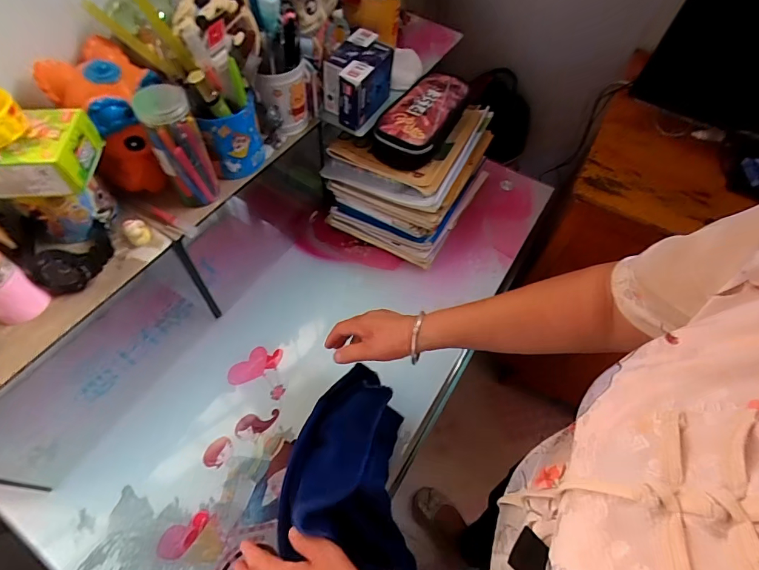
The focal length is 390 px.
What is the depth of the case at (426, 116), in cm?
66.4
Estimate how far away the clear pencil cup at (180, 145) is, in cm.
46.5
